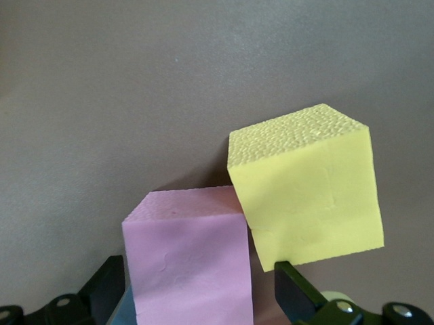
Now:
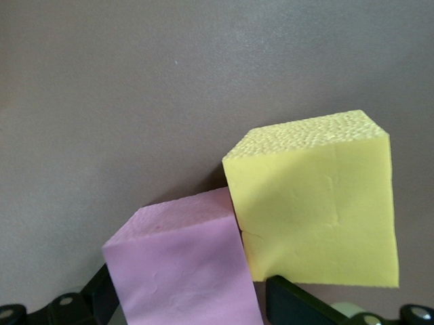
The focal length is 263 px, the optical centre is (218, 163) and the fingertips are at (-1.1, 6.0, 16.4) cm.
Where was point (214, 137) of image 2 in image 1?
[208, 132]
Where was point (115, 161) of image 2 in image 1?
[114, 149]
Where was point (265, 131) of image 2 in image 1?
[247, 133]
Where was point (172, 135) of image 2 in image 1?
[169, 128]
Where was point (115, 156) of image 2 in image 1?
[114, 145]
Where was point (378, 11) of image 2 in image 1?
[364, 25]
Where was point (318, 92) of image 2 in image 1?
[306, 96]
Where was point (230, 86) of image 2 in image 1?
[225, 85]
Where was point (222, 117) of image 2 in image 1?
[216, 114]
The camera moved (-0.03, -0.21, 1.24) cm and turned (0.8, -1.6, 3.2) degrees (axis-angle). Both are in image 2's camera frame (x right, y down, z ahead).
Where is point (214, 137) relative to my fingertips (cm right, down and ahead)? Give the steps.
In image 1: (208, 132)
Lens distortion: small
Corrected for the turn = (208, 132) rotated by (-0.8, 1.6, -3.2) degrees = (214, 136)
Shift in y = 136 - 137 = -1 px, too small to triangulate
Depth by eye ~ 16.4 cm
Right of the camera = (x - centre x) * depth / focal length = (214 - 218) * 16.4 / 263 = -0.2 cm
Down from the camera = (y - centre y) * depth / focal length = (137 - 163) * 16.4 / 263 = -1.6 cm
From the fingertips = (right, down, depth) - fingertips = (-0.2, -1.6, 16.4) - (-1.1, 6.0, 16.4) = (0.9, -7.6, 0.0) cm
Between the fingers? no
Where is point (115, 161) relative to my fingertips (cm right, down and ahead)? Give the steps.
In image 1: (114, 149)
Lens distortion: small
Corrected for the turn = (114, 149) rotated by (-0.8, 1.6, -3.2) degrees = (122, 158)
Shift in x = 122 - 115 = 7 px, too small to triangulate
Depth by eye ~ 16.5 cm
Right of the camera = (x - centre x) * depth / focal length = (115 - 218) * 16.5 / 263 = -6.5 cm
Down from the camera = (y - centre y) * depth / focal length = (161 - 163) * 16.5 / 263 = -0.1 cm
From the fingertips = (right, down, depth) - fingertips = (-6.5, -0.1, 16.5) - (-1.1, 6.0, 16.4) = (-5.4, -6.1, 0.1) cm
Between the fingers? no
